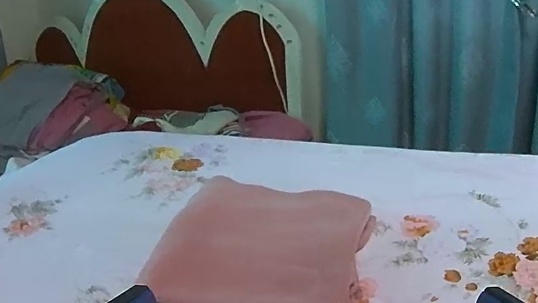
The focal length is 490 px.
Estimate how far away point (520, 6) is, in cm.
139.4
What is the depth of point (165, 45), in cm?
188.8
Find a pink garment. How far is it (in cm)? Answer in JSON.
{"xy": [247, 253], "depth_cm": 55.7}
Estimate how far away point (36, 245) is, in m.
0.599
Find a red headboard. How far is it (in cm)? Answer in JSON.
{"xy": [142, 36], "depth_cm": 190.1}
